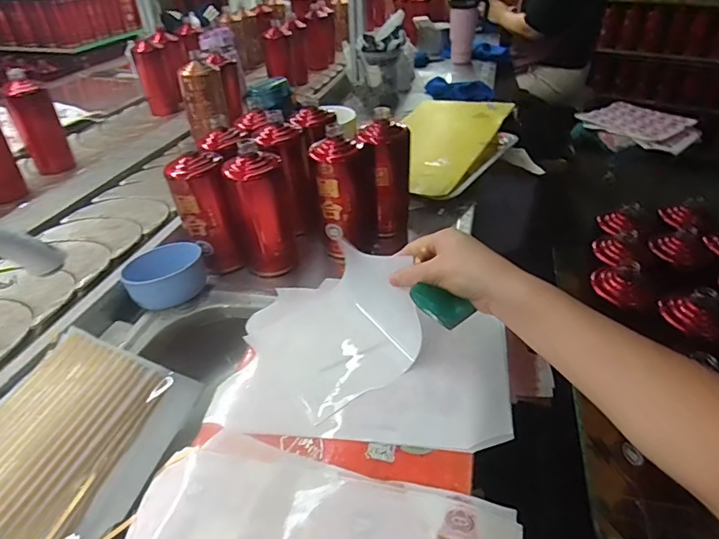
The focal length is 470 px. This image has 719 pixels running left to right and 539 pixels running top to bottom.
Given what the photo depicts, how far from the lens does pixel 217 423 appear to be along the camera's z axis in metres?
0.491

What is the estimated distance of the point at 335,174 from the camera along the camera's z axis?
0.637 m

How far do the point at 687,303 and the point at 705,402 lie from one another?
0.318m

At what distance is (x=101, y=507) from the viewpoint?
0.471 metres

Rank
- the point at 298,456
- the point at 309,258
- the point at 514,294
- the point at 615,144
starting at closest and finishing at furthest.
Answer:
the point at 514,294
the point at 298,456
the point at 309,258
the point at 615,144

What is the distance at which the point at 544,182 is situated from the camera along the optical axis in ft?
5.700

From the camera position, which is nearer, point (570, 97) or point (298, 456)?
point (298, 456)

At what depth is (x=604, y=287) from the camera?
64.3 cm

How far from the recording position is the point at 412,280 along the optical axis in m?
0.472

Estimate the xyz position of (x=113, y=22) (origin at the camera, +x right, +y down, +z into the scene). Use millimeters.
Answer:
(-938, -941, 1785)

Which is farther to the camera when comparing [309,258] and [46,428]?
[309,258]

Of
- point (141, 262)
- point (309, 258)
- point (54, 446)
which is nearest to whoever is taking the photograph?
point (54, 446)

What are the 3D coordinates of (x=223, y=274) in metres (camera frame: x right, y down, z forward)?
(-0.211, 0.008, 0.727)

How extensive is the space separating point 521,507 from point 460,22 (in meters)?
1.323

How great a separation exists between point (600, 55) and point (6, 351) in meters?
2.364

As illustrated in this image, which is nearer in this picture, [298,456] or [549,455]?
[298,456]

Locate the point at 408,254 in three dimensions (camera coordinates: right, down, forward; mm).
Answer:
(51, -15, 493)

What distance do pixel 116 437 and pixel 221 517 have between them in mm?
201

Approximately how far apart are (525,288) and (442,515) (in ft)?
0.667

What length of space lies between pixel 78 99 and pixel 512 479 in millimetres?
1981

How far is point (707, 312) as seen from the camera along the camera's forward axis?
575 millimetres

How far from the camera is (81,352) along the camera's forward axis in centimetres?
57.2

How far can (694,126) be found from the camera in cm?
167.6
